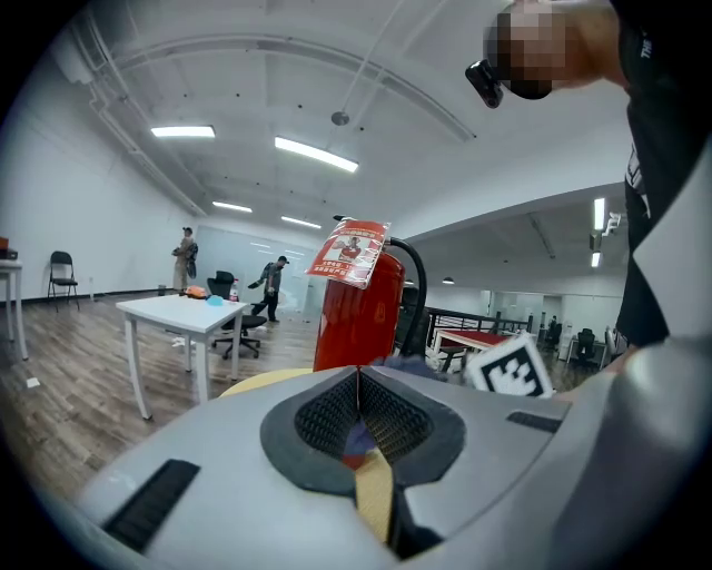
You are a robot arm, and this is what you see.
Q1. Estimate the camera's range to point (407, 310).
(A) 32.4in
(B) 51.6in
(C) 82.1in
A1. B

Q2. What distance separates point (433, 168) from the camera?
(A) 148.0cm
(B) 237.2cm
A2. B

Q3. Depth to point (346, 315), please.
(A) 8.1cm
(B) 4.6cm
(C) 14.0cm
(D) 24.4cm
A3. D

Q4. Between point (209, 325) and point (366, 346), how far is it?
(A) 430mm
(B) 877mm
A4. B

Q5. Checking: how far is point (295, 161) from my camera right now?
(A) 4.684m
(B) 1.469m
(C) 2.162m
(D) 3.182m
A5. D

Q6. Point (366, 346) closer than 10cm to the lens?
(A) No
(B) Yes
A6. A

